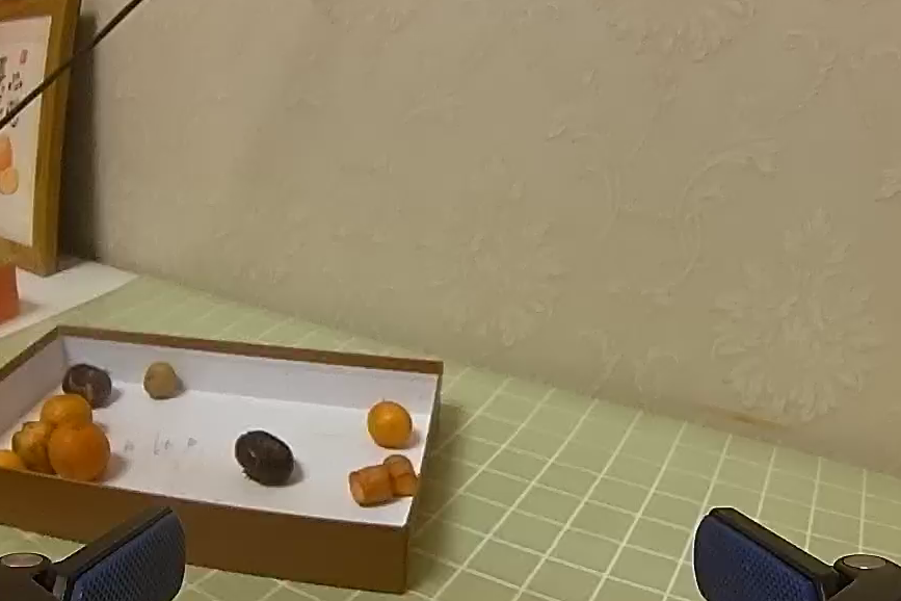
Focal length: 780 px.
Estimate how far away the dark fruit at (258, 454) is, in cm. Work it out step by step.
Real size ≈ 4.2 cm
Edge pixels: (236, 442), (291, 473)
Size in the image = √((291 - 236)² + (473 - 442)²) = 63 px
Depth = focal length × real size / size in the image = 780 × 4.2 / 63 = 52.0 cm
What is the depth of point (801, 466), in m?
0.547
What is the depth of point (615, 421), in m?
0.608
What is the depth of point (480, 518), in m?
0.484
